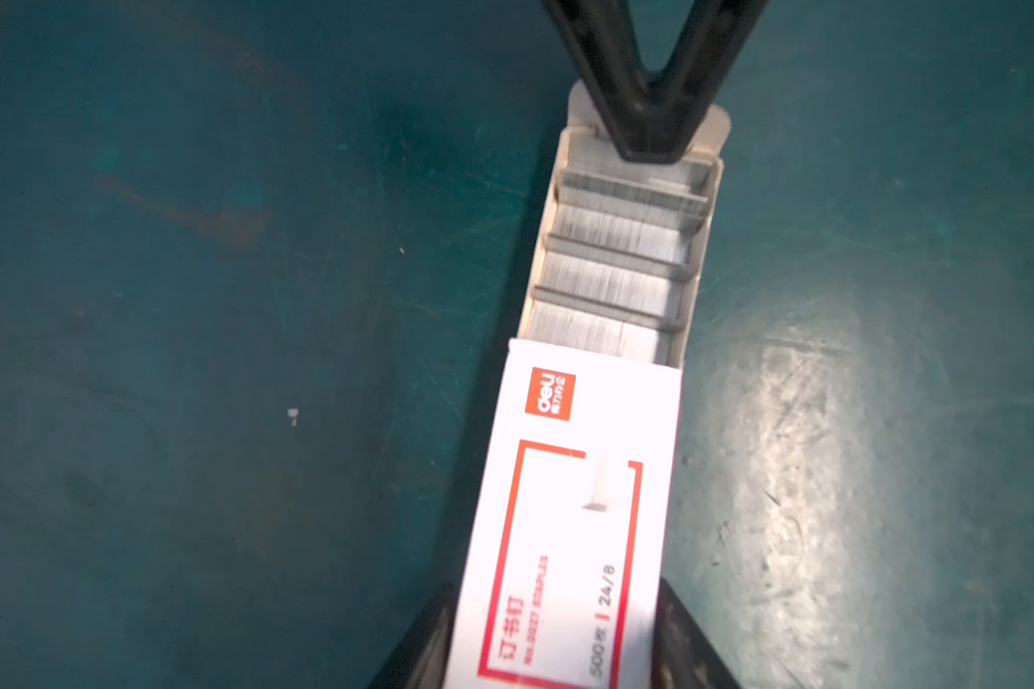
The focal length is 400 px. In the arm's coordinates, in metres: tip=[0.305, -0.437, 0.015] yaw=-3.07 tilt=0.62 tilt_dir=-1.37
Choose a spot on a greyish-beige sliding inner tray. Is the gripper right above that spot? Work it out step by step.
Greyish-beige sliding inner tray: at (698, 265)
Going straight down, the gripper lands at: (546, 602)
Error right in the picture ~ 0.037 m
Error up in the picture ~ 0.073 m
Picture right, in the arm's axes = (cos(yaw), sin(yaw)) = (cos(-3.07), sin(-3.07)) = (-0.997, -0.072)
Picture up, in the arm's axes = (-sin(yaw), cos(yaw)) = (0.072, -0.997)
Move = error right * picture right + error up * picture up = 0.037 * (-0.997, -0.072) + 0.073 * (0.072, -0.997) = (-0.032, -0.075) m
New position = tip + move = (0.305, -0.437) + (-0.032, -0.075) = (0.273, -0.512) m
Distance to move = sqrt((-0.032)**2 + (-0.075)**2) = 0.082 m
Lined up (within 0.02 m)? 0.082 >= 0.02, so no
